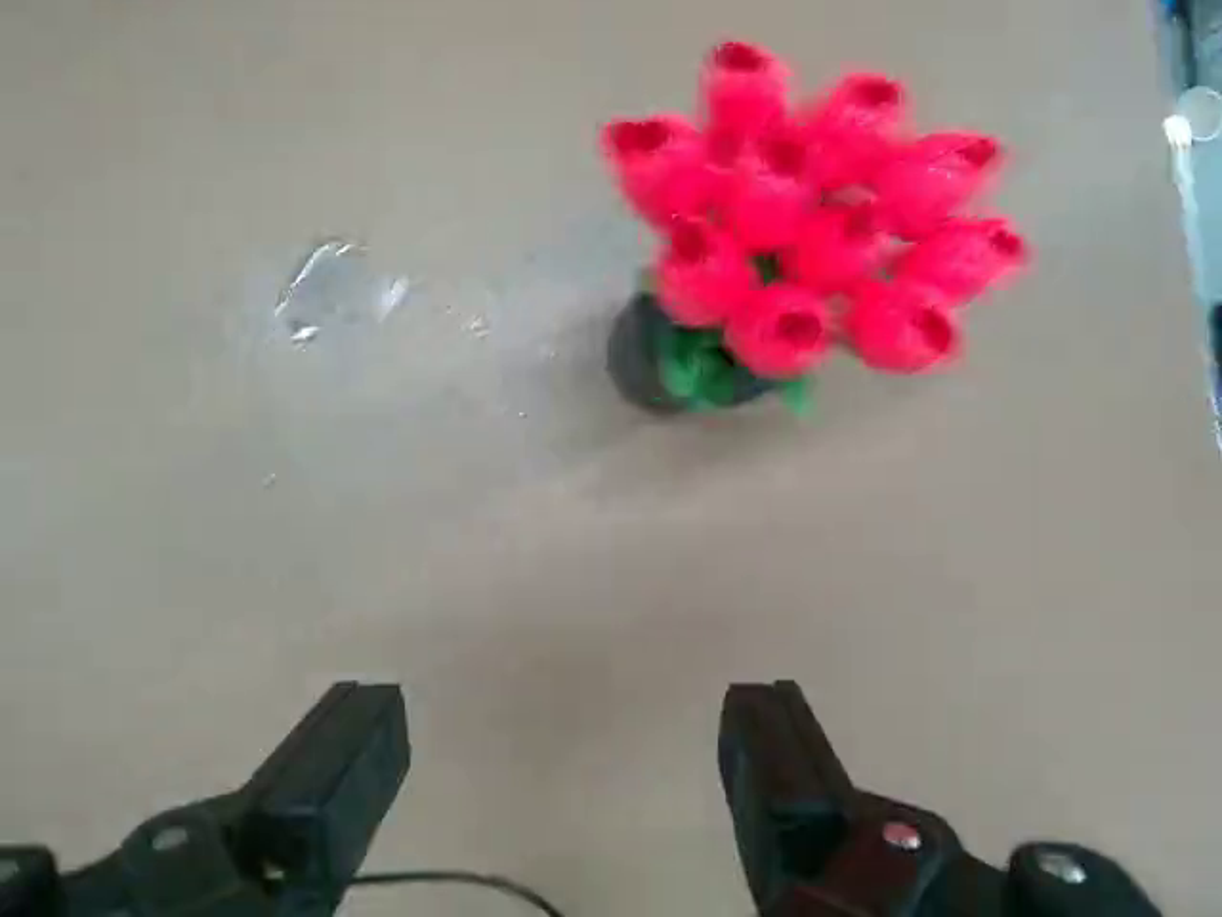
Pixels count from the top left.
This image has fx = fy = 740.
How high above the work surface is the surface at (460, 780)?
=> 0.000 m
